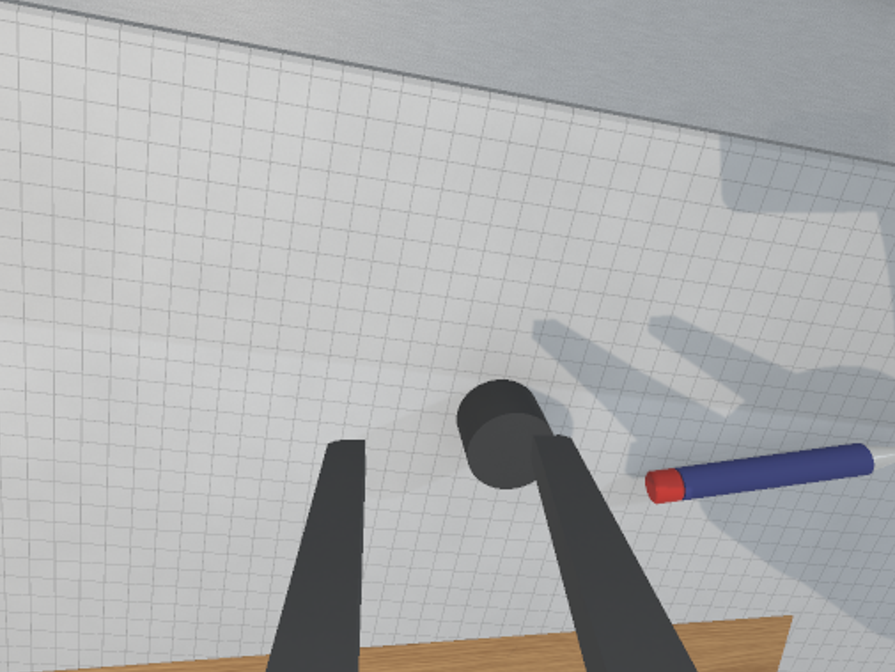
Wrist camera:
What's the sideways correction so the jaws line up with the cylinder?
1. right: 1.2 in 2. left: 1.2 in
1
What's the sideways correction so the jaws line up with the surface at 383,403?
Left: 0.5 in
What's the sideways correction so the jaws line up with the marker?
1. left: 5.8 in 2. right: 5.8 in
2
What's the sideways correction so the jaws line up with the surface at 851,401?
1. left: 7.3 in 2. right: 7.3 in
2
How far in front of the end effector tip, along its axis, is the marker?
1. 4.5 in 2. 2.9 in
1
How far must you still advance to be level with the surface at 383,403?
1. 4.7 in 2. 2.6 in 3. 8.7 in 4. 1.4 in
1
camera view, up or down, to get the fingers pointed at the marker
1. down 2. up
1
